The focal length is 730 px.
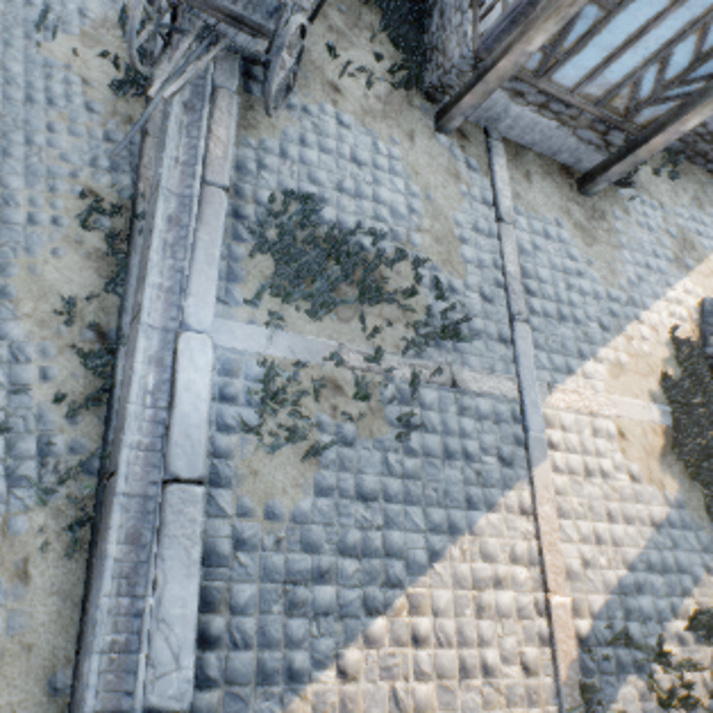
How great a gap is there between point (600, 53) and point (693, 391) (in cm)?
487

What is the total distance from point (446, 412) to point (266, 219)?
2866 millimetres

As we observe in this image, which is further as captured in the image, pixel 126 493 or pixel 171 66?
pixel 171 66

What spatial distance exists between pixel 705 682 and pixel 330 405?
5.27m

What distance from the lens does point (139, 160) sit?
9134mm

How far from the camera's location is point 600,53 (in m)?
8.84

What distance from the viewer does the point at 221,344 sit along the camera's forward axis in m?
7.05

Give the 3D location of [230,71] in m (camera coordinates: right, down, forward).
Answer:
(-1.46, -3.32, 8.01)

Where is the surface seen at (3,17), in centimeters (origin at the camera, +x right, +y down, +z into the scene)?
(-487, -470, 945)

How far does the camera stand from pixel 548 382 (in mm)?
9015

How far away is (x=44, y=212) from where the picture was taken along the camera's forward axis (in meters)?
8.28

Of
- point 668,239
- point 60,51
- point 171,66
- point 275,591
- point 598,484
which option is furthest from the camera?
point 668,239

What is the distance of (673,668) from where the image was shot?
8.25 metres

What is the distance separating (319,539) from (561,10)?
615 centimetres

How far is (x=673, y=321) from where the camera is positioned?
10.7 metres

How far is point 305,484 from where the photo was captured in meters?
7.03

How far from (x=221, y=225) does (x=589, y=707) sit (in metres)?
5.94

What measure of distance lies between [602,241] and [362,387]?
16.9ft

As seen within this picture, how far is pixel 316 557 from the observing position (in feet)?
22.5

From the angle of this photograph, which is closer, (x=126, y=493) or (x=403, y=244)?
(x=126, y=493)

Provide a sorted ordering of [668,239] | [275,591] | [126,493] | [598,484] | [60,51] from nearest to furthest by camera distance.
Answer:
[126,493]
[275,591]
[598,484]
[60,51]
[668,239]

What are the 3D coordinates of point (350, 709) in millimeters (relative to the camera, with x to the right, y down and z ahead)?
(-45, 2881, 6590)

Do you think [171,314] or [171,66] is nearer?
[171,314]
